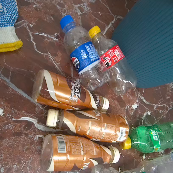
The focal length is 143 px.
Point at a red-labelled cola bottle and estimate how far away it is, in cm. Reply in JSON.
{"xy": [111, 59], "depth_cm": 31.4}
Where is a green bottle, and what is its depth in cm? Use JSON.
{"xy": [155, 136], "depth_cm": 32.6}
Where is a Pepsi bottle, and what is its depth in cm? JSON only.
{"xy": [82, 55], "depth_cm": 29.1}
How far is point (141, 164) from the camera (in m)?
0.35
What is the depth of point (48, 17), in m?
0.34
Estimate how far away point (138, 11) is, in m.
0.30
